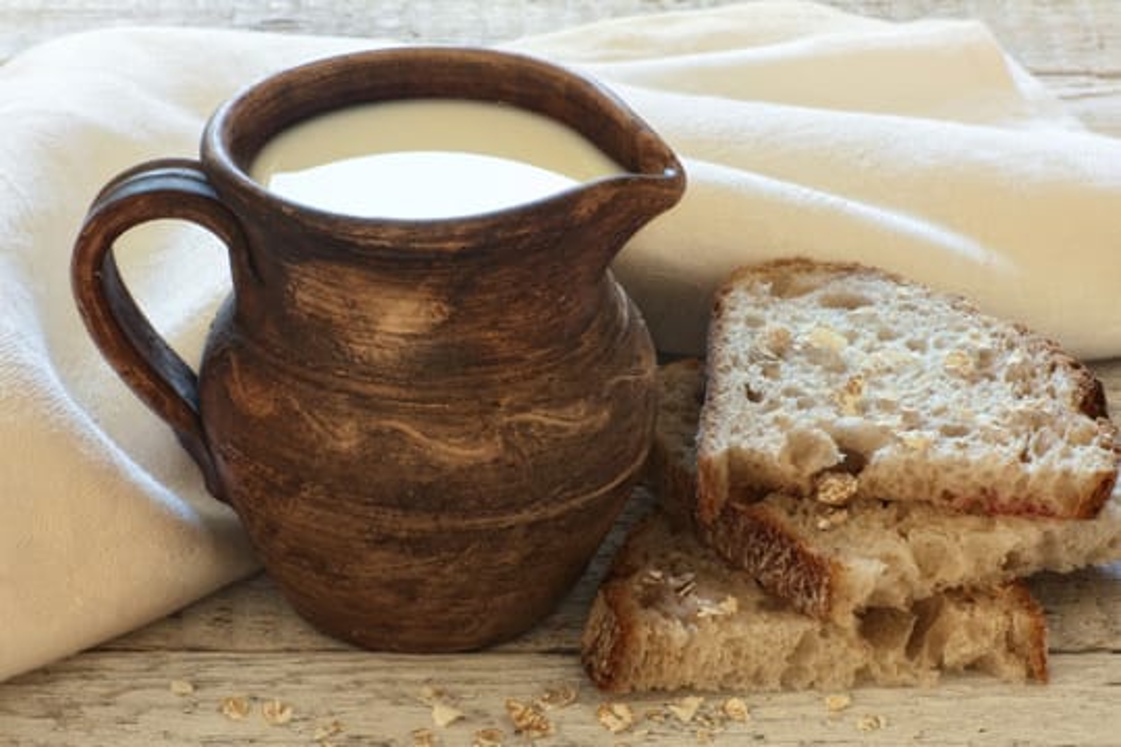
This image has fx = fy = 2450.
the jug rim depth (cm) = 56.4
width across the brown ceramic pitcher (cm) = 13.0
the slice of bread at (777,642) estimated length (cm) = 10.4
